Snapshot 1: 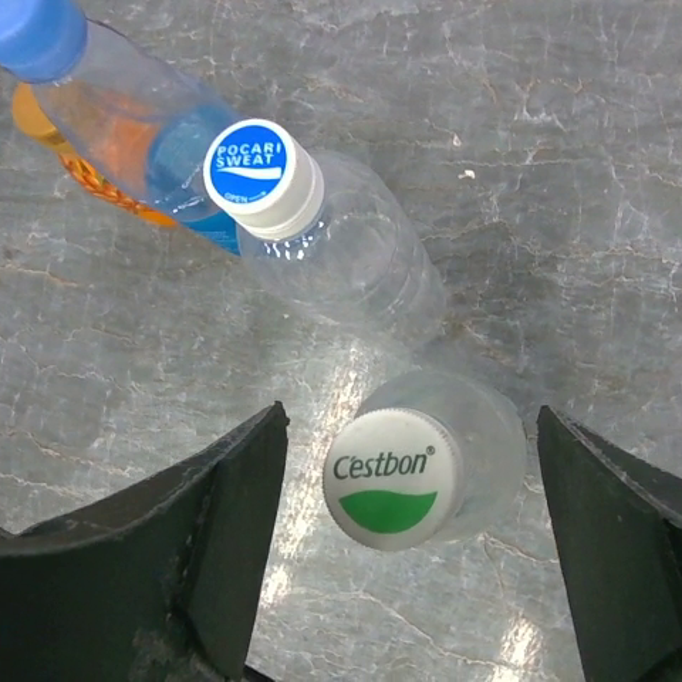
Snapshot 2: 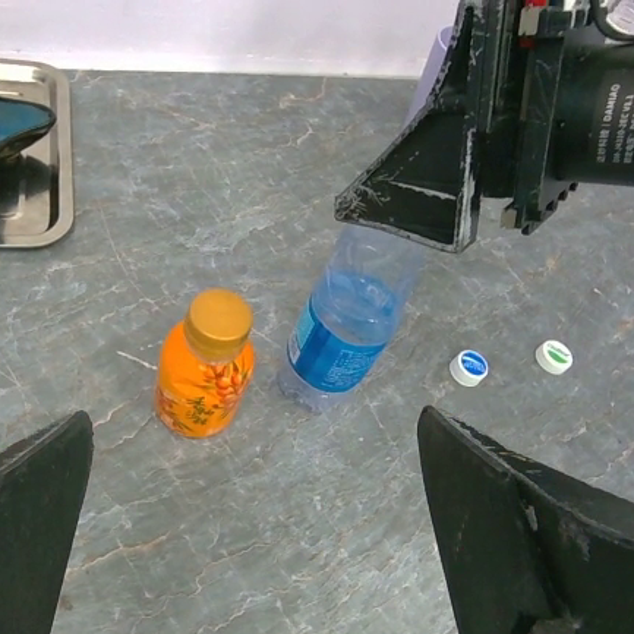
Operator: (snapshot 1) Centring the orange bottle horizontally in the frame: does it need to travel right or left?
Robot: right
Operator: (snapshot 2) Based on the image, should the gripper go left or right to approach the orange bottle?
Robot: left
